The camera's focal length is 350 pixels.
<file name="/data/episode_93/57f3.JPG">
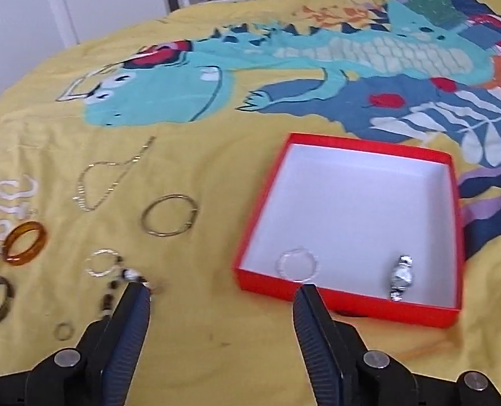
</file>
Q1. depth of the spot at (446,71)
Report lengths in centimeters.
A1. approximately 59.0 cm

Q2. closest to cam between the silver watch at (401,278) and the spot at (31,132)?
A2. the silver watch at (401,278)

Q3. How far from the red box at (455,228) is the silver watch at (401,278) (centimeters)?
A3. approximately 7.6 cm

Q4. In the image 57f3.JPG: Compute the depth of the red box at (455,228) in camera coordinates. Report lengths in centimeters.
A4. approximately 30.6 cm

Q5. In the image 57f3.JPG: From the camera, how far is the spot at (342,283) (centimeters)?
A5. approximately 31.8 cm

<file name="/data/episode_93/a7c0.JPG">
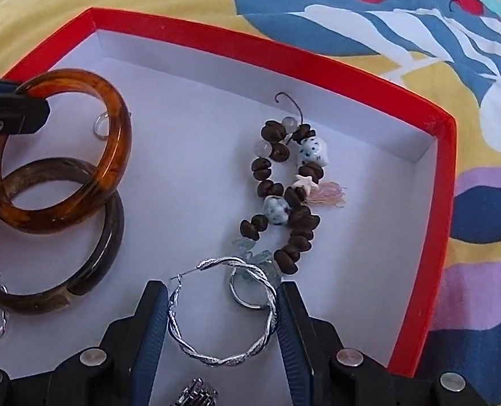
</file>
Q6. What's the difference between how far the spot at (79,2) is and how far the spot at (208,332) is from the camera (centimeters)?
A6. approximately 11.0 cm

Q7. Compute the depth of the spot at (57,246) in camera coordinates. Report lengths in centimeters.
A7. approximately 13.1 cm

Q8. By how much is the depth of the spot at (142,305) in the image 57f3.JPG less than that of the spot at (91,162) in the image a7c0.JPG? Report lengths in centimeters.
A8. 5.2 cm

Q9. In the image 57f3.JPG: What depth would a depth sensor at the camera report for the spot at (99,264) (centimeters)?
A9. approximately 36.8 cm

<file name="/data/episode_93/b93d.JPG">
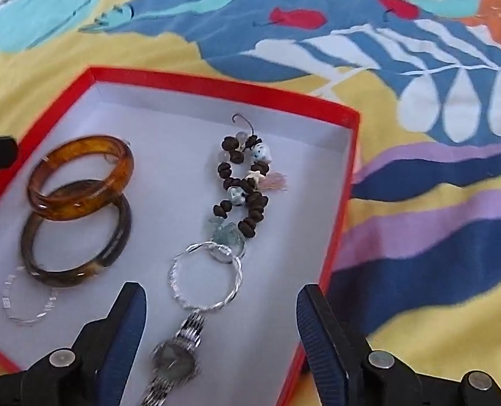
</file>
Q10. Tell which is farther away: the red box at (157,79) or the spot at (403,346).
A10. the red box at (157,79)

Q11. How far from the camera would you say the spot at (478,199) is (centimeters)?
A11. approximately 18.6 cm

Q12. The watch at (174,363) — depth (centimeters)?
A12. approximately 15.1 cm

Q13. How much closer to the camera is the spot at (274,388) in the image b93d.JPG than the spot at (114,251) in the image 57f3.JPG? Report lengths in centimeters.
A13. 23.5 cm

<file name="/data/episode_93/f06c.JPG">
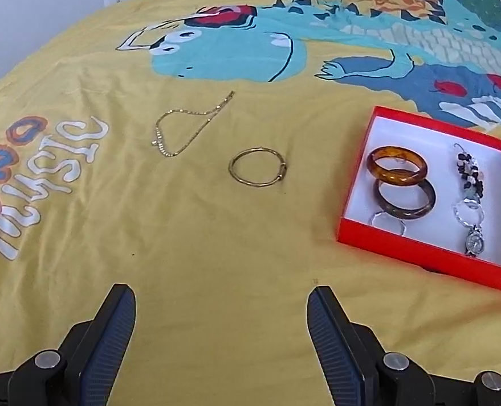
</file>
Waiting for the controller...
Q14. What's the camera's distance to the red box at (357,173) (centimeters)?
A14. approximately 37.5 cm

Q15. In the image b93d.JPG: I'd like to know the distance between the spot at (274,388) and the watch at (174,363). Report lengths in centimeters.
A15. approximately 4.8 cm

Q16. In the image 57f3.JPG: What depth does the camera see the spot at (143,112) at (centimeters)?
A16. approximately 60.9 cm

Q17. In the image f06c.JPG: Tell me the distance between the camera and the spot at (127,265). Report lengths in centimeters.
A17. approximately 33.8 cm

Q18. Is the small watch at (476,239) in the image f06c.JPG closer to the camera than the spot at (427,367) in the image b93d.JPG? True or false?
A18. false

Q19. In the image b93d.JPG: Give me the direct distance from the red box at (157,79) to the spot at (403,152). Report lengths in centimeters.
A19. approximately 17.5 cm

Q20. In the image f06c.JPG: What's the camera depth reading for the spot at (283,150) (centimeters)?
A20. approximately 44.4 cm

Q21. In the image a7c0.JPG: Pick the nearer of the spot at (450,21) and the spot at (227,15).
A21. the spot at (227,15)

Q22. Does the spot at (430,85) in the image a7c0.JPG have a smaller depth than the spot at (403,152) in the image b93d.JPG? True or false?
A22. true

